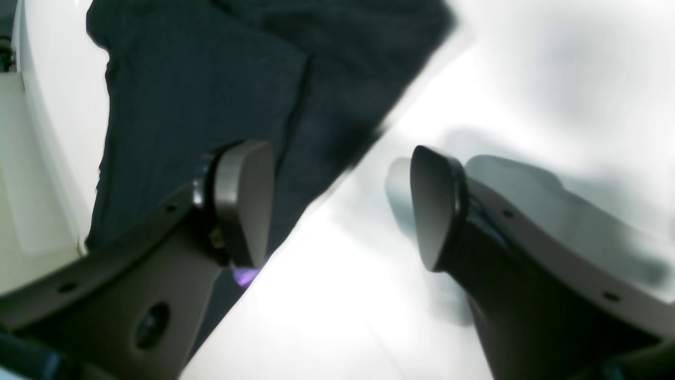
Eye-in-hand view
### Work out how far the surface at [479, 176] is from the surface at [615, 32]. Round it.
roughly 7 cm

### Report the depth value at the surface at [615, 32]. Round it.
roughly 11 cm

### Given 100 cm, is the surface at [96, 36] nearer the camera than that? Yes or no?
yes

